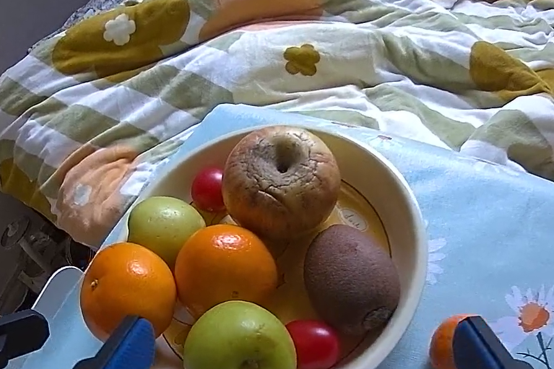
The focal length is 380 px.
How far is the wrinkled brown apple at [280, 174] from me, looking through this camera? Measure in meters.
0.212 meters
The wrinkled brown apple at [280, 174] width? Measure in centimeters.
6.7 centimeters
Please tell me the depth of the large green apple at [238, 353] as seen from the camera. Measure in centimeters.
15.3 centimeters
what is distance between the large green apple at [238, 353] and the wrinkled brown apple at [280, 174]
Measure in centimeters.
10.2 centimeters
